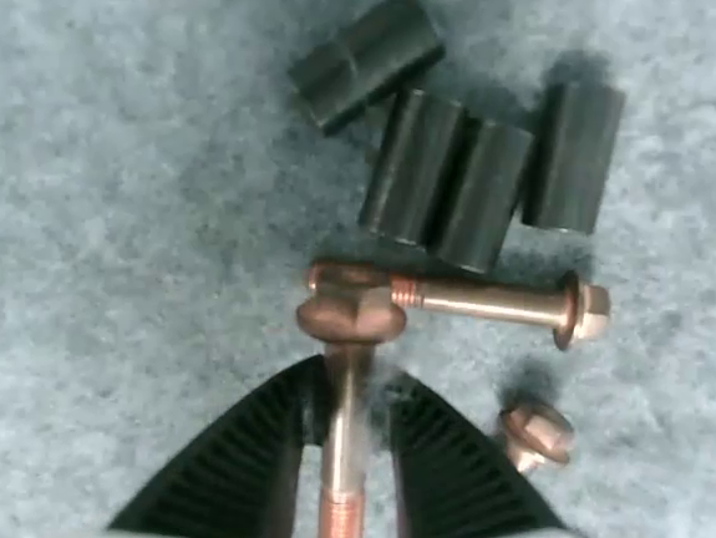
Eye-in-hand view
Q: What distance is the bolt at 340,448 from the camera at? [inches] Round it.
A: Maybe 5 inches.
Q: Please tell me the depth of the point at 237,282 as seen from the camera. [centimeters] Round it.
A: Depth: 15 centimeters.
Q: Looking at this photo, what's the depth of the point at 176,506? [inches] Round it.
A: Somewhere near 3 inches.
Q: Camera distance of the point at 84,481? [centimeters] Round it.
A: It's 16 centimeters away.
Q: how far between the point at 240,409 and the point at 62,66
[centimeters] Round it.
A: Looks like 9 centimeters.
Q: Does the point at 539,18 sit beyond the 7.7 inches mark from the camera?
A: No.
